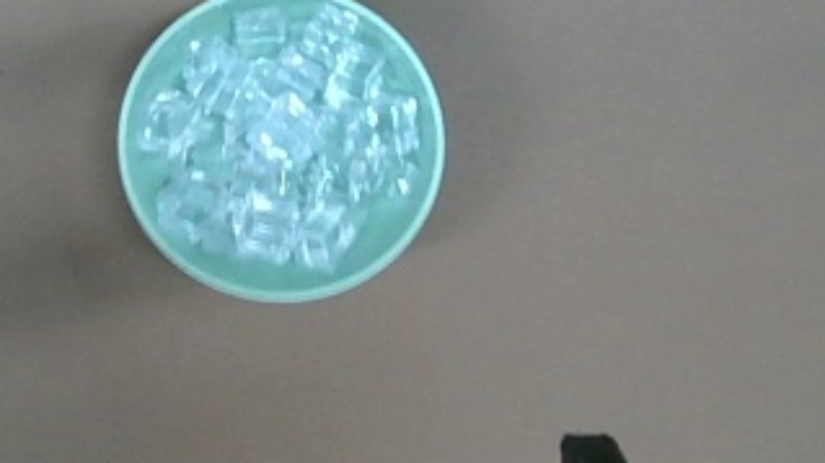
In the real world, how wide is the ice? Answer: 11.9 cm
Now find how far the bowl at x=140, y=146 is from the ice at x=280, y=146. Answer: 5.9 cm
